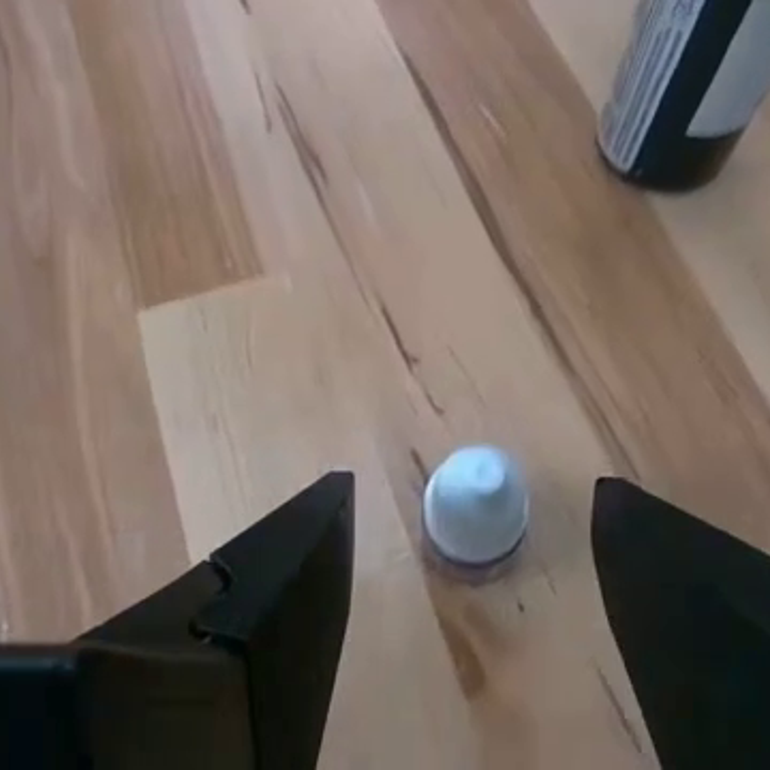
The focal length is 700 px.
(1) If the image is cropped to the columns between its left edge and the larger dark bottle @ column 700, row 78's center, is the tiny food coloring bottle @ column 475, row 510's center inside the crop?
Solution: yes
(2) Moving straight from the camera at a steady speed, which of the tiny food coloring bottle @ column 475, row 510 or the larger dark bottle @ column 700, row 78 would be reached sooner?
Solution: the tiny food coloring bottle
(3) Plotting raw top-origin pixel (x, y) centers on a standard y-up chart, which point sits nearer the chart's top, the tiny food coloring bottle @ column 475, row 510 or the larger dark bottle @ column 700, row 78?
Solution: the tiny food coloring bottle
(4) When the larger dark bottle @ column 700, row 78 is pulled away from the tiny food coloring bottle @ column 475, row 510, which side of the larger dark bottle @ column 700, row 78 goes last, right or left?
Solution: left
